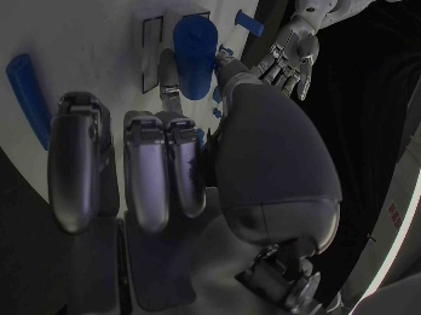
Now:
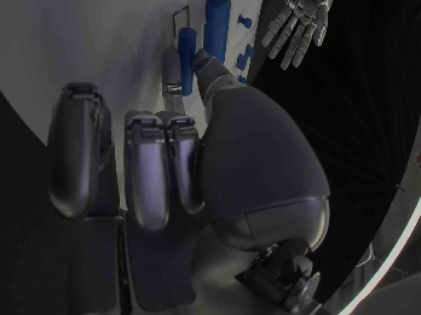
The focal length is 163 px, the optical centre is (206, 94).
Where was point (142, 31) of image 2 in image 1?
[108, 30]
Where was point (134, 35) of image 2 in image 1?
[99, 32]
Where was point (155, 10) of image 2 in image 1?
[127, 11]
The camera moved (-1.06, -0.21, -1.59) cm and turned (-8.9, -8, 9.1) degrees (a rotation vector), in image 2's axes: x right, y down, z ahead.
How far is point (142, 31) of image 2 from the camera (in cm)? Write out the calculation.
In image 1: (108, 30)
Lens distortion: too large to triangulate
Estimated depth ≈ 11.7 cm
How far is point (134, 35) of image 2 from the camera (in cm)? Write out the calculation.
In image 1: (99, 32)
Lens distortion: too large to triangulate
Estimated depth ≈ 11.2 cm
